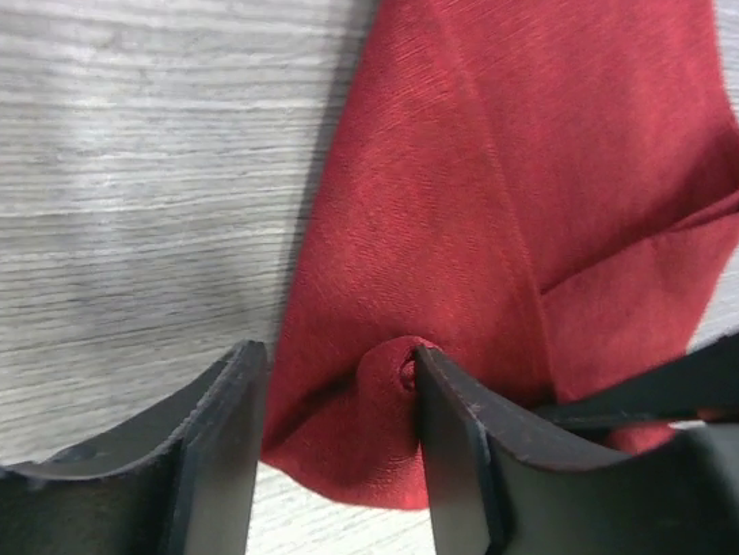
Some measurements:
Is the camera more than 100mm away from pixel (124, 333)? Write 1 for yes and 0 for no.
1
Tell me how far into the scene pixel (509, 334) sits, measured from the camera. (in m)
approximately 0.203m
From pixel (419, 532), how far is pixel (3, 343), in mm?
approximately 164mm
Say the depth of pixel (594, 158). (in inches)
approximately 8.9in
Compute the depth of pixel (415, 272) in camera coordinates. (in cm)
approximately 17.8cm
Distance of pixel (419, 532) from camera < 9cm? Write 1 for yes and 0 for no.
0
